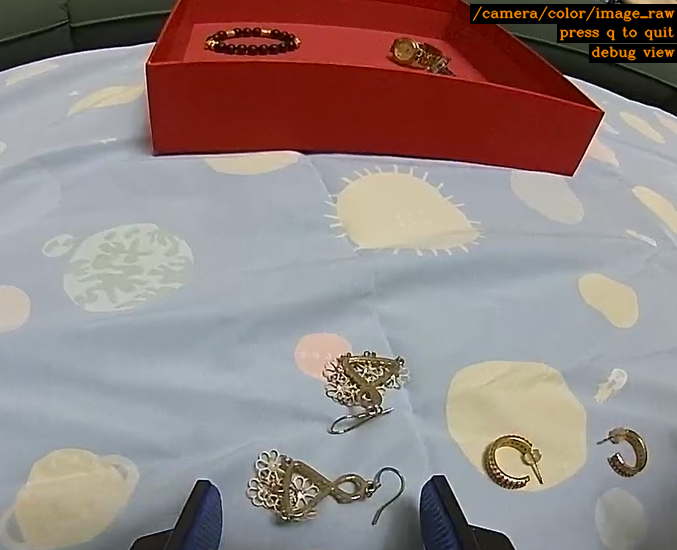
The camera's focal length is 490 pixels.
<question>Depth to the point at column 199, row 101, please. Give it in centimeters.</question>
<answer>21.0</answer>
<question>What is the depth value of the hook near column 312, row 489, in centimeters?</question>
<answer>12.4</answer>
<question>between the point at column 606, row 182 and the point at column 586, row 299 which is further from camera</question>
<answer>point at column 606, row 182</answer>
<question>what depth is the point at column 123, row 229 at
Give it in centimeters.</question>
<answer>18.9</answer>
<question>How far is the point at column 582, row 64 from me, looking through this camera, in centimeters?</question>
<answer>92.7</answer>
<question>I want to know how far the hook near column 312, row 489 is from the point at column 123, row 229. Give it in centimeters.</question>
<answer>13.1</answer>
